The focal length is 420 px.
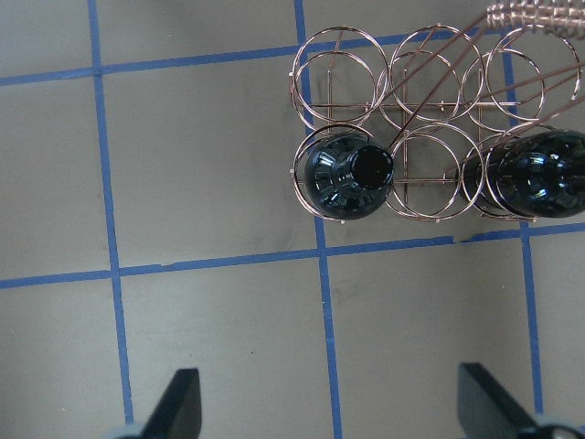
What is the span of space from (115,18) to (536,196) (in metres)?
0.485

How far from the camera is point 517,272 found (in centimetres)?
49.3

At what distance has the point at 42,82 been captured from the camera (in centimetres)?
49.6

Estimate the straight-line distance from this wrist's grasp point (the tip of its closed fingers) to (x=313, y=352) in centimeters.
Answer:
35.1

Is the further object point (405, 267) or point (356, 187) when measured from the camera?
point (405, 267)

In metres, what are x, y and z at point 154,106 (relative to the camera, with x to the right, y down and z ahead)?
(-0.168, -0.129, 0.495)

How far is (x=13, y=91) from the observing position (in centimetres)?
49.6

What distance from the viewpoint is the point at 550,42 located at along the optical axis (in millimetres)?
492

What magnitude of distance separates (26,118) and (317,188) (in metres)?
0.386

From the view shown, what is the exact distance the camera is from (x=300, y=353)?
0.497 m

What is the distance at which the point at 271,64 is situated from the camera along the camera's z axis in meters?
0.494

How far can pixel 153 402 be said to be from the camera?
0.499 meters

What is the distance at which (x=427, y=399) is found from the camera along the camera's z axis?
19.50 inches

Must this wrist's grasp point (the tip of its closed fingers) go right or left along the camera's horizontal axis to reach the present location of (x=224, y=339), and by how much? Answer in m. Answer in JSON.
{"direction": "left", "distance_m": 0.097}

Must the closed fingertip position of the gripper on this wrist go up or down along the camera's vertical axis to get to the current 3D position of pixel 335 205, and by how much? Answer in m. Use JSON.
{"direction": "up", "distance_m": 0.069}

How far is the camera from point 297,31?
1.618ft

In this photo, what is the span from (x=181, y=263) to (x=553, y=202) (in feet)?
1.253

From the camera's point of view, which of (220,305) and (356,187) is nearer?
(356,187)

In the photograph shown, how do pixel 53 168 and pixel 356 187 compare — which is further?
pixel 53 168

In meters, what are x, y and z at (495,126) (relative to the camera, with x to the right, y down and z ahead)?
(0.231, -0.105, 0.493)

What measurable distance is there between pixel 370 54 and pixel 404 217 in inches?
7.64

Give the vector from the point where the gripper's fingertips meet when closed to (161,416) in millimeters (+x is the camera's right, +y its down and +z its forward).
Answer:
(-47, -6, -46)

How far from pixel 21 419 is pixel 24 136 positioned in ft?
1.107

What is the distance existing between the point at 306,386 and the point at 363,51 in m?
0.398

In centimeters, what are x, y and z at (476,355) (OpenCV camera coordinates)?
(20.9, 16.2, 49.4)
